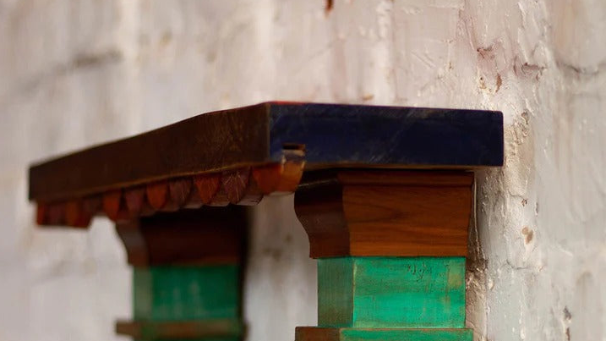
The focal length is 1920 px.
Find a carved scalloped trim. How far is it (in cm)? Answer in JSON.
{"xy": [178, 193], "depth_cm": 147.1}
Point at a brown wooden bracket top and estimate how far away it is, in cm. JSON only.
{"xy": [255, 156], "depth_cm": 131.4}
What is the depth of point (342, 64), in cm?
164.8
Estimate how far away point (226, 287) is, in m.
1.794
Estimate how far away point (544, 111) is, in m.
1.384
